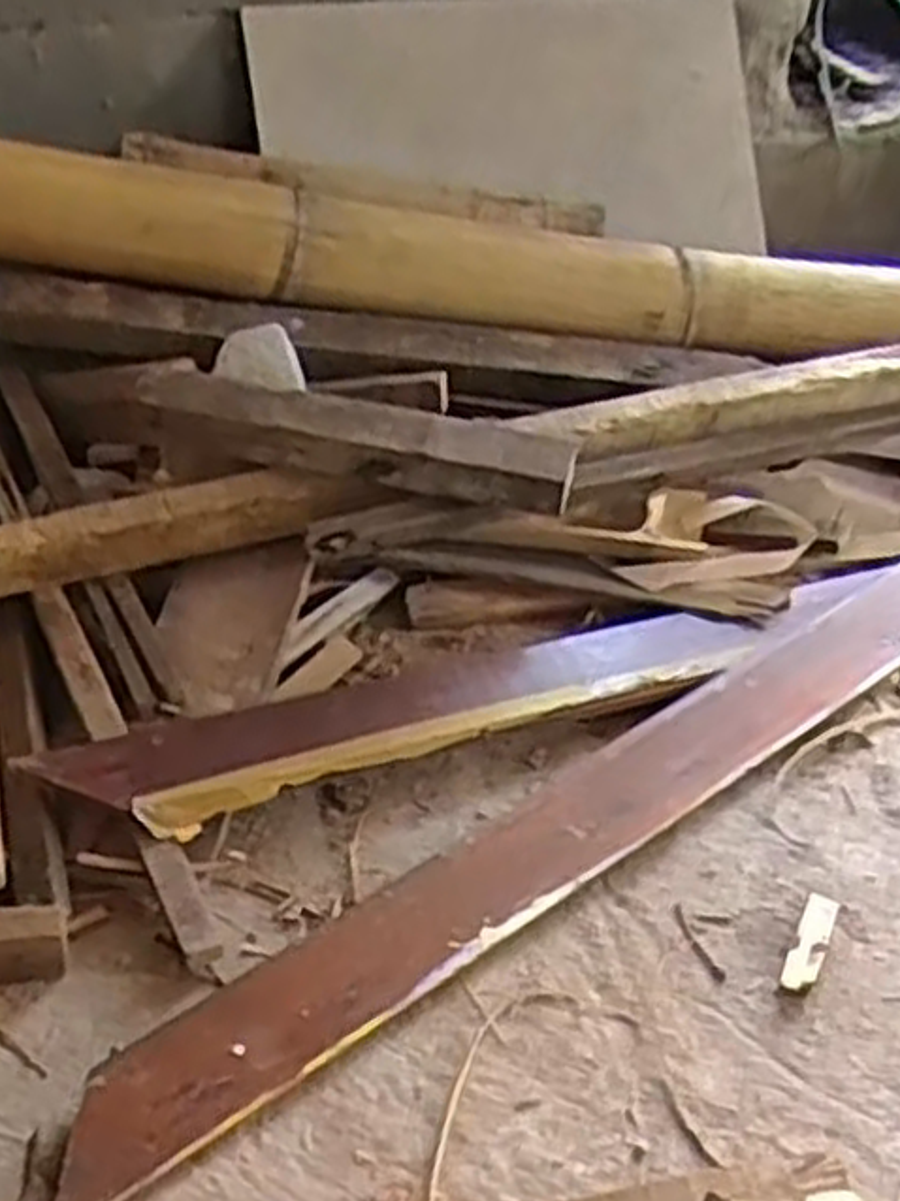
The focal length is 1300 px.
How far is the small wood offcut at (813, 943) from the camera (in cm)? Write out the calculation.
Edges: (824, 896), (792, 994)
Real span: about 7.8 cm
Span in the image = sqrt((824 - 792)^2 + (994 - 896)^2) = 103 px
Depth = focal length * real span / span in the image = 1300 * 7.8 / 103 = 98.4 cm
